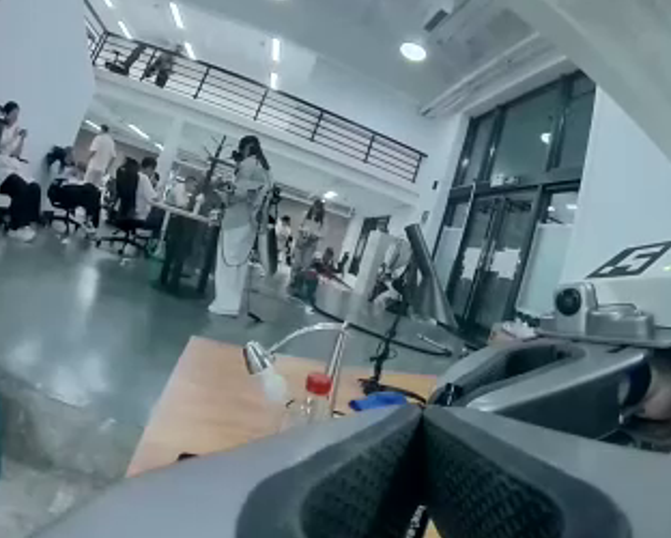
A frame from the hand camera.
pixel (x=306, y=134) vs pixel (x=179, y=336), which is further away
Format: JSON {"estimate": "pixel (x=306, y=134)"}
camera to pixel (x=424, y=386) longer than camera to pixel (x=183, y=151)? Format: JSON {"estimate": false}
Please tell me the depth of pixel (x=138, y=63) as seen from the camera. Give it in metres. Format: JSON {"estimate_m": 5.04}
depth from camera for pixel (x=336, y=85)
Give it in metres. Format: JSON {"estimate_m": 5.24}
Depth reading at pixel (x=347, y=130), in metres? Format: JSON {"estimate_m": 5.42}
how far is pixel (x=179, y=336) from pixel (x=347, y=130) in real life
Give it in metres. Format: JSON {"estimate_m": 4.39}
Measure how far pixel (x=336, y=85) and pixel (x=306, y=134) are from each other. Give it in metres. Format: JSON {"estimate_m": 1.03}
